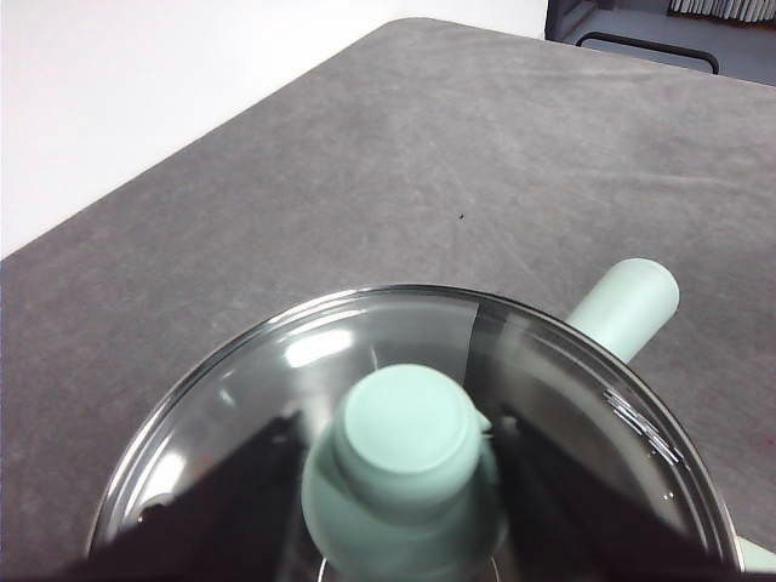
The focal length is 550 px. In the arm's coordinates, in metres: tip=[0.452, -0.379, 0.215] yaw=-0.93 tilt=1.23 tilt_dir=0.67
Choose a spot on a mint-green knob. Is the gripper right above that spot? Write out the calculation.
Mint-green knob: pixel (406, 435)
Going straight down, the gripper lands at: (401, 423)
Offset right in the image ≈ 0.002 m
Offset up in the image ≈ -0.010 m
Image right, in the arm's axes = (cos(yaw), sin(yaw)) = (cos(-0.93), sin(-0.93)) = (0.598, -0.802)
Image up, in the arm's axes = (-sin(yaw), cos(yaw)) = (0.802, 0.598)
Move = offset right × image right + offset up × image up = 0.002 × (0.598, -0.802) + (-0.010) × (0.802, 0.598) = (-0.007, -0.008) m
Target = tip + move = (0.452, -0.379) + (-0.007, -0.008) = (0.445, -0.387) m
Distance to move = √((-0.007)² + (-0.008)²) = 0.011 m
Lined up (within 0.02 m)? 0.011 < 0.02, so yes
